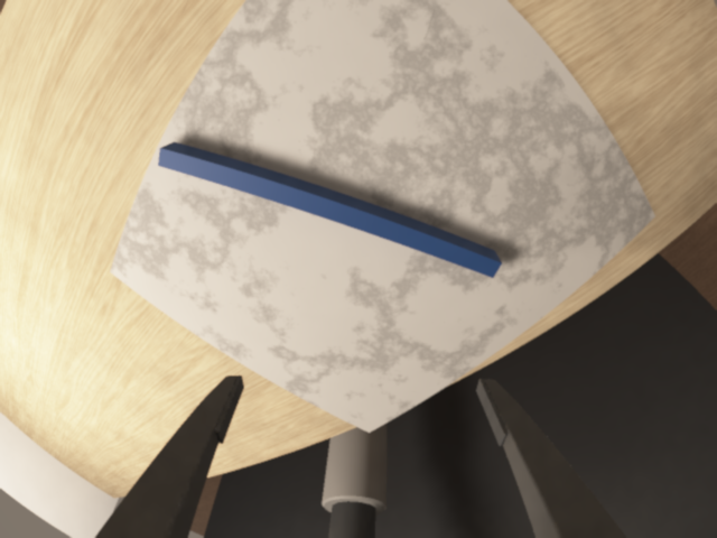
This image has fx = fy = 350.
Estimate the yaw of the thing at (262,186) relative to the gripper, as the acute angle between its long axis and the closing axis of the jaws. About 18 deg
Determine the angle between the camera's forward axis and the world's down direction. About 32 deg
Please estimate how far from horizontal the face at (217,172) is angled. About 1 deg
